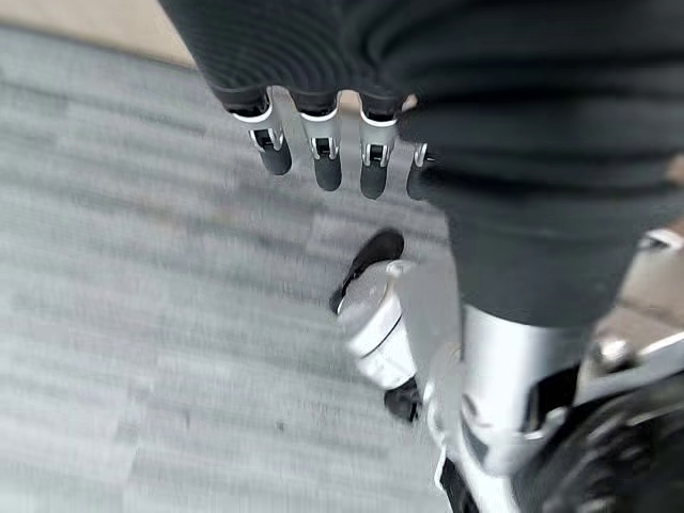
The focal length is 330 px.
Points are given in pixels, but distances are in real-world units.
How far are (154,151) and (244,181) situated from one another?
168 mm

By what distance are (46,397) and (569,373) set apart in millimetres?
831

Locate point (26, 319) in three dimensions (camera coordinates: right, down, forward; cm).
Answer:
(-58.9, 7.9, 60.5)

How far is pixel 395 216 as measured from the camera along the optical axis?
63.1cm

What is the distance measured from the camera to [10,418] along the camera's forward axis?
1.993ft

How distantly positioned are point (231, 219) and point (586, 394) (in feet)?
1.971

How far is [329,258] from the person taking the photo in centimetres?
62.5

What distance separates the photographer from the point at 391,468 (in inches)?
25.10

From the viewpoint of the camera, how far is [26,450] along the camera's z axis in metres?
0.607

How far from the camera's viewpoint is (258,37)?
0.065 meters

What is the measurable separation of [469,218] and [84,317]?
749 mm

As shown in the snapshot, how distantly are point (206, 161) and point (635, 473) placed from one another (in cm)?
67.7

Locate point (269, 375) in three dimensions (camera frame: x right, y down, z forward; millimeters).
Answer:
(-149, 187, 623)

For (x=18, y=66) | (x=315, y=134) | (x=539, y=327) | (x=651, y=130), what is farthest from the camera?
(x=18, y=66)

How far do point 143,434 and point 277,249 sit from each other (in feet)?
1.373

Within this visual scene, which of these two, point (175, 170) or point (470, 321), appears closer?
point (470, 321)

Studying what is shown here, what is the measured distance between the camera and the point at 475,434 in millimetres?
103

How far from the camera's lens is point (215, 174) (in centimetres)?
61.5

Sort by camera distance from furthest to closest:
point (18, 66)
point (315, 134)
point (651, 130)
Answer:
point (18, 66), point (315, 134), point (651, 130)

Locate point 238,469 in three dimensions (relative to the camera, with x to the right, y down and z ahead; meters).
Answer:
(-0.205, 0.360, 0.620)

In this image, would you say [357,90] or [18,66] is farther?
[18,66]

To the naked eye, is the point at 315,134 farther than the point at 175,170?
No

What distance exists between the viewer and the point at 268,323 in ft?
2.038
